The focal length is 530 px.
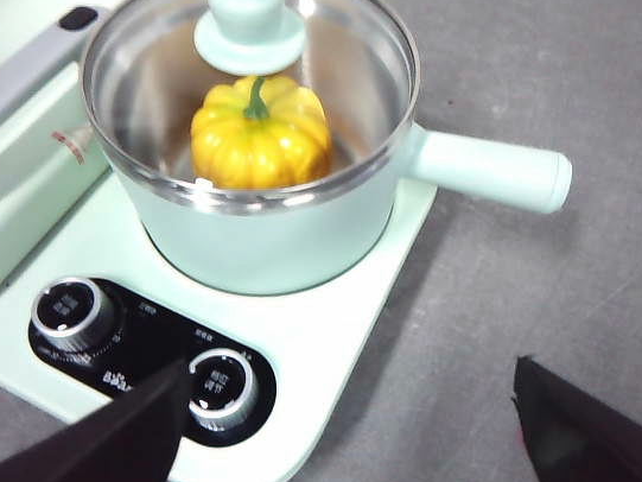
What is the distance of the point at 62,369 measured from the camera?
0.27 metres

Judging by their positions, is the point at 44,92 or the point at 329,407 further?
the point at 44,92

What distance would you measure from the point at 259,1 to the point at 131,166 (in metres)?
0.09

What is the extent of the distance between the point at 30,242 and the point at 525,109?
37.8 cm

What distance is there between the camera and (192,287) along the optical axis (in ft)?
0.98

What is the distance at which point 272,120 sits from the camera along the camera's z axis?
0.29 meters

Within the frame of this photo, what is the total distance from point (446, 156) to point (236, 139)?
0.362 ft

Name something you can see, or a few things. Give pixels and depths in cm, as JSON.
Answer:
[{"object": "yellow-orange pumpkin", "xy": [259, 132], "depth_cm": 28.9}]

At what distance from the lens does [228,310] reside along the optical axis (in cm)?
29.3

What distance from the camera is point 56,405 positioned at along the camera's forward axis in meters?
0.27

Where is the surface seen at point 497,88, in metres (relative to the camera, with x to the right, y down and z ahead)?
(0.154, -0.133, 0.460)

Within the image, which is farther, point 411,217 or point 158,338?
point 411,217

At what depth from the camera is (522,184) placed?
263mm

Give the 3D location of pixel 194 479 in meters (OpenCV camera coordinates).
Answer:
(-0.058, 0.109, 0.248)

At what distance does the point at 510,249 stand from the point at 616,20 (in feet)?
0.98

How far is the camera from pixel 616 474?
0.08m

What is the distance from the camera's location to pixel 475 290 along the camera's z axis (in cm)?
36.0

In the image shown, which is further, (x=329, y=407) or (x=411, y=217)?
(x=411, y=217)
